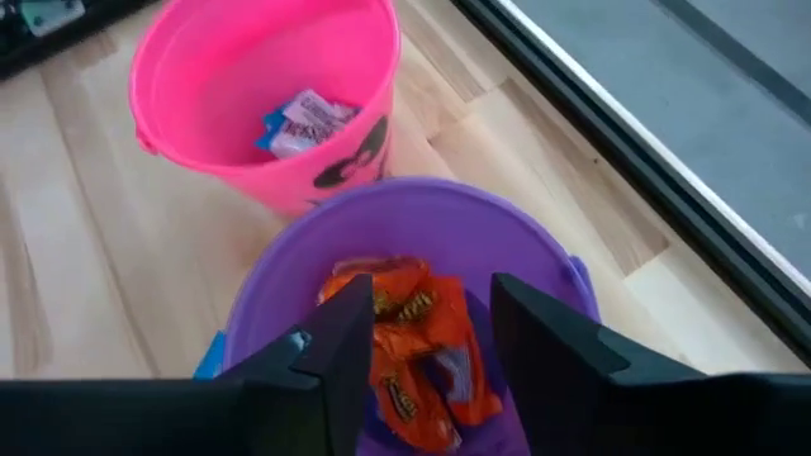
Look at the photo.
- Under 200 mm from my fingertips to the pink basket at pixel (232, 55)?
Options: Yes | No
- No
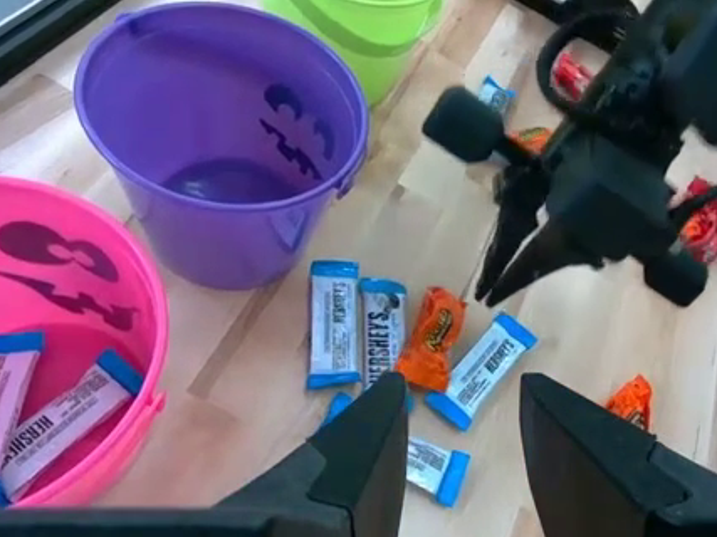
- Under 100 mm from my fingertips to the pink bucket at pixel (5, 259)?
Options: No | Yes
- No
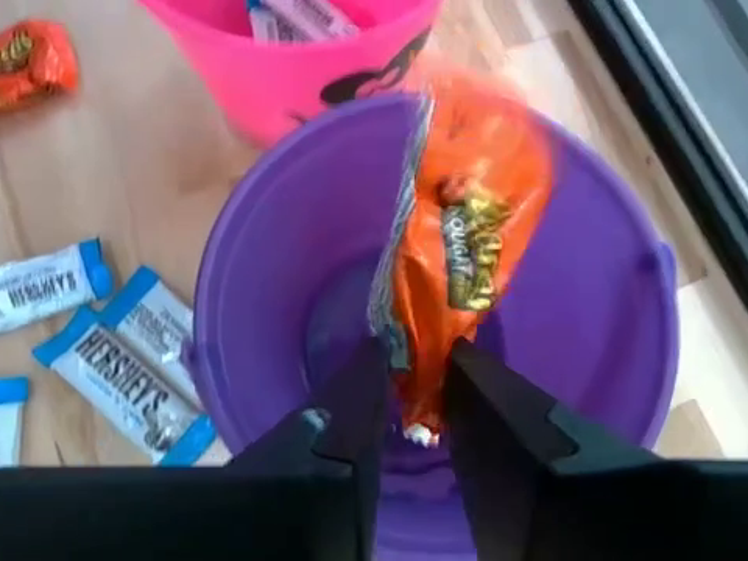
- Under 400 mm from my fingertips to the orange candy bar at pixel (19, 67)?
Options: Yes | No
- Yes
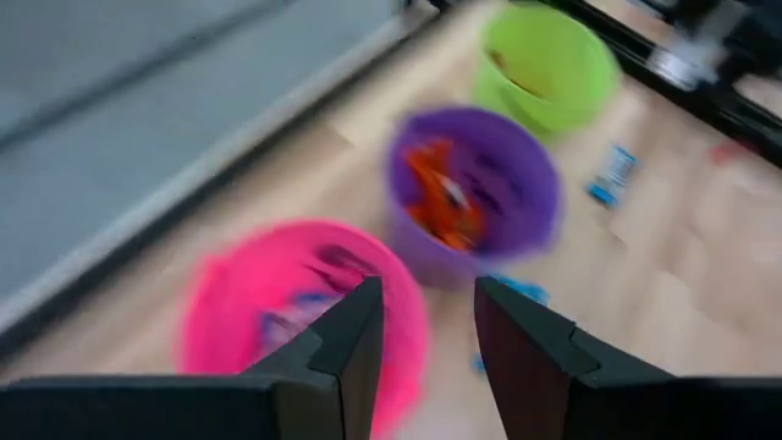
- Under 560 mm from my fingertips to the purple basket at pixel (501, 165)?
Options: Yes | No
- Yes
